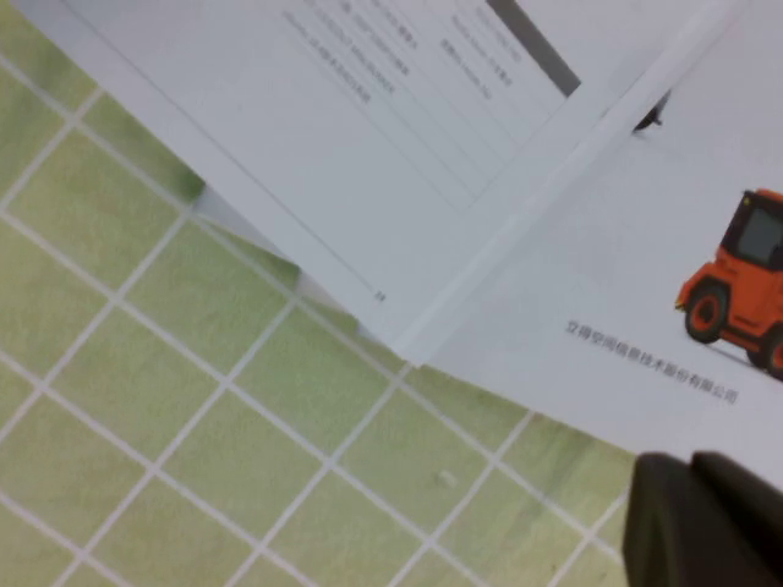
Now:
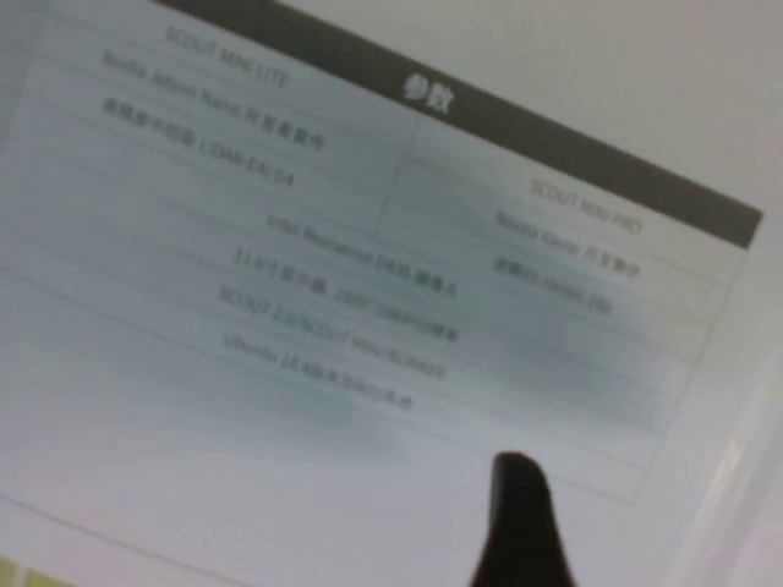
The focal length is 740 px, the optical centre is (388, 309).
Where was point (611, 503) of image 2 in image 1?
[448, 202]
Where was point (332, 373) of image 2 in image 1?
[333, 60]
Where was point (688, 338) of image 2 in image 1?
[521, 130]
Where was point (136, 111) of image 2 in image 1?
out of view
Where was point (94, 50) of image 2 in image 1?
out of view
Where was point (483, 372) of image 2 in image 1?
[413, 99]
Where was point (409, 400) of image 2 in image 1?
[368, 97]
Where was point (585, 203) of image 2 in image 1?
[499, 34]
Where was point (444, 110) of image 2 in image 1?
out of view
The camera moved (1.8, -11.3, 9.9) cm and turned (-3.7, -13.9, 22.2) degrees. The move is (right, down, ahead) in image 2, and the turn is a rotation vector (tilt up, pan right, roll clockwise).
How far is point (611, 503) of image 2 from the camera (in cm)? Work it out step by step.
Match in image 1: (448, 202)
Lens distortion: small
Corrected for the turn = (448, 202) rotated by (3.7, 13.9, -22.2) degrees = (575, 97)
Disparity in y = 97 - 503 = -406 px
Pixels from centre = 97 - 309 = -212 px
Depth = (focal length × move down - pixels from centre × move ahead) / disparity = (740 × (-11.3) - (-212) × 9.9) / (-406) = (-8362 - (-2098.8)) / (-406) = -6263.2 / (-406) = 15.4 cm
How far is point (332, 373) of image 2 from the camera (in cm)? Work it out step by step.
Match in image 1: (333, 60)
Lens distortion: small
Corrected for the turn = (333, 60) rotated by (3.7, 13.9, -22.2) degrees = (408, 13)
Disparity in y = 13 - 373 = -360 px
Pixels from centre = 13 - 309 = -296 px
Depth = (focal length × move down - pixels from centre × move ahead) / disparity = (740 × (-11.3) - (-296) × 9.9) / (-360) = (-8362 - (-2930.4)) / (-360) = -5431.6 / (-360) = 15.1 cm
